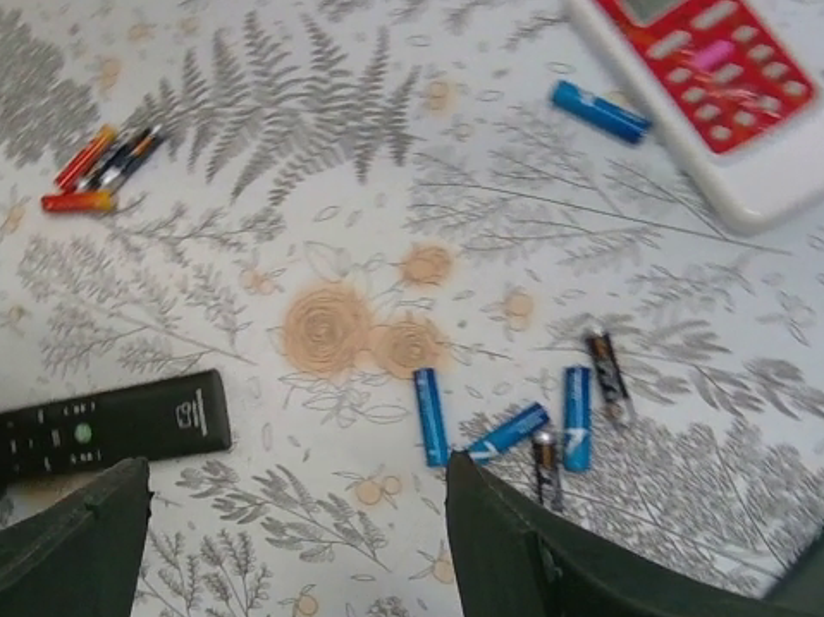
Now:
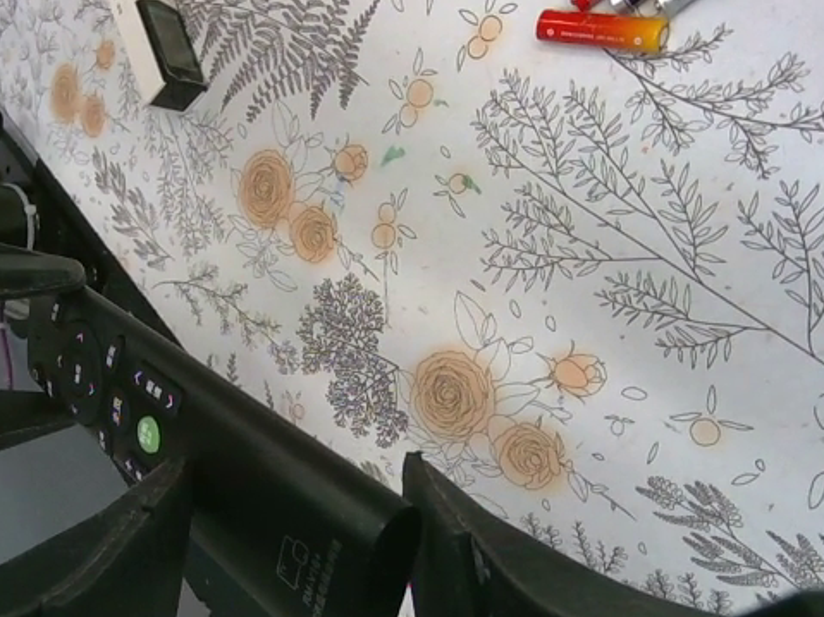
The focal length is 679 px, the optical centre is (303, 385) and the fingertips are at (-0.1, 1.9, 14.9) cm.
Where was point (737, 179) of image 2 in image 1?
[173, 270]
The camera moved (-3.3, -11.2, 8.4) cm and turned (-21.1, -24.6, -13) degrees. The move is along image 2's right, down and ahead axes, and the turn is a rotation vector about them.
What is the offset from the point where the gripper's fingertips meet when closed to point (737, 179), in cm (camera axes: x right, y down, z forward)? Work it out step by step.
Match in image 1: (173, 270)
Lens distortion: small
Corrected for the turn = (173, 270) rotated by (21.1, 24.6, 13) degrees = (541, -22)
Shift in y = -22 - 179 = -201 px
Pixels from centre = -22 - 385 = -407 px
Depth = (focal length * move down - pixels from centre * move ahead) / shift = (679 * (-11.2) - (-407) * 8.4) / (-201) = (-7604.8 - (-3418.8)) / (-201) = -4186 / (-201) = 20.8 cm
Right of the camera ≈ 13.5 cm
Down from the camera ≈ -6.4 cm
Offset = (right, down, depth) - fingertips = (13.5, -6.4, 20.8) - (-0.1, 1.9, 14.9) = (13.6, -8.3, 5.9) cm
Between the fingers? no
